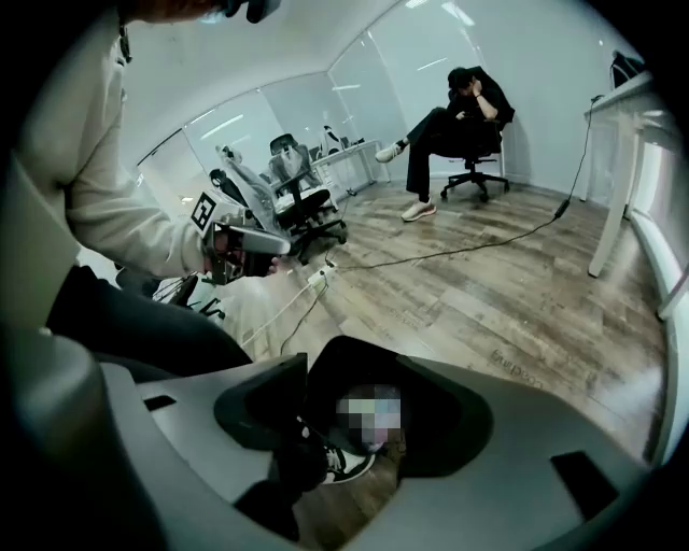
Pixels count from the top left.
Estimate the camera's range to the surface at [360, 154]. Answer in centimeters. 255.5 centimeters
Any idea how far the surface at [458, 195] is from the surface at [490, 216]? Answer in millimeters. 530 millimeters
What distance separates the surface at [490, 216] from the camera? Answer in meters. 0.874 meters
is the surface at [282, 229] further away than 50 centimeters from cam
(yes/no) Yes
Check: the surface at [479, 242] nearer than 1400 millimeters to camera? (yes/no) Yes
